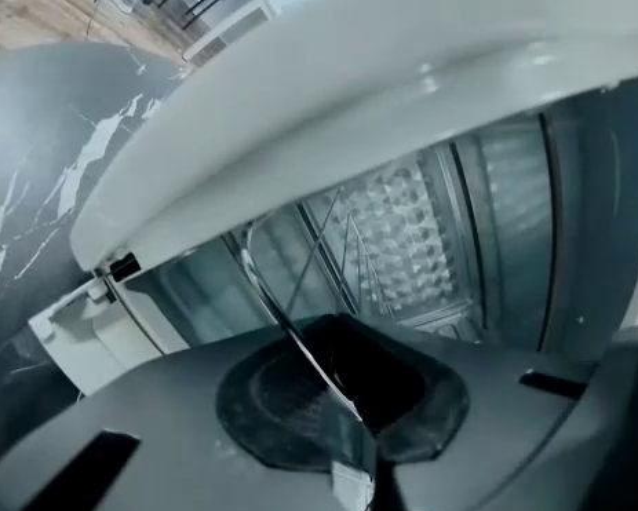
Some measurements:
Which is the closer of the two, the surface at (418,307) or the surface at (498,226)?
The surface at (498,226).
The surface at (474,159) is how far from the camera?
Roughly 6.9 inches.
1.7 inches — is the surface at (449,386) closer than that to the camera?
No.
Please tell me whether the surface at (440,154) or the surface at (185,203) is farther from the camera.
The surface at (440,154).
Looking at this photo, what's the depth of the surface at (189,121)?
Roughly 1.1 inches.
